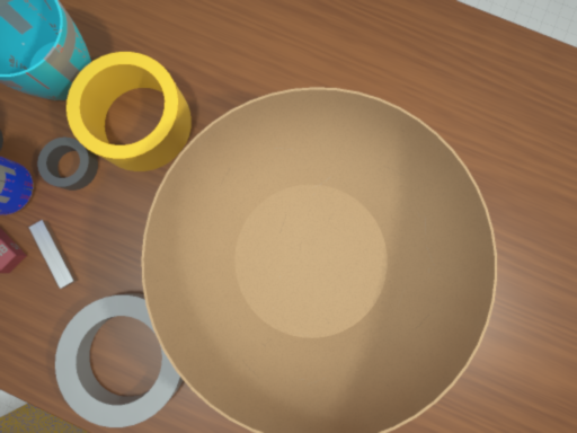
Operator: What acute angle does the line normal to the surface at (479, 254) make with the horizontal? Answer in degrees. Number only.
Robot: 5
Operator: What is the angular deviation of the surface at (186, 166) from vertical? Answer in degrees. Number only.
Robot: 4
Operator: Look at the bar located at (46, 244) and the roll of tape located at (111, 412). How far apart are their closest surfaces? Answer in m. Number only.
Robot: 0.030
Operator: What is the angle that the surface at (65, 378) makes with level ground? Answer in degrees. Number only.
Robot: 0
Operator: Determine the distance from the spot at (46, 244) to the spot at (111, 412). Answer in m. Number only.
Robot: 0.165
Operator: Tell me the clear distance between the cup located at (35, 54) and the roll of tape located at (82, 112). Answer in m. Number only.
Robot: 0.009
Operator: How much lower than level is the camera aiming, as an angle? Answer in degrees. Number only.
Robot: 83
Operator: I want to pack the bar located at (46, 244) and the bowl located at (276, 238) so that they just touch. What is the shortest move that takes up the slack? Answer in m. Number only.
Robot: 0.120
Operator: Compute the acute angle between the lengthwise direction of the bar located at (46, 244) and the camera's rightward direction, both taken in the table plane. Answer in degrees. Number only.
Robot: 59
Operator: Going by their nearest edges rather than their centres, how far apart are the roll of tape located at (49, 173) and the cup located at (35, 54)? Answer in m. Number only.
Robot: 0.040
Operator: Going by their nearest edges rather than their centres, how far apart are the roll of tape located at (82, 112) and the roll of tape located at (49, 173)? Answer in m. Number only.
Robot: 0.006
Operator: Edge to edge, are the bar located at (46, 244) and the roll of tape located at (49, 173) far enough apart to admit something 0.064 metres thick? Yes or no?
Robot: No.
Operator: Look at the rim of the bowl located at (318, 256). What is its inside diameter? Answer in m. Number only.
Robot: 0.242
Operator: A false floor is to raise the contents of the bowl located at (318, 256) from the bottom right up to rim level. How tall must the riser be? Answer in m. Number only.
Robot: 0.108
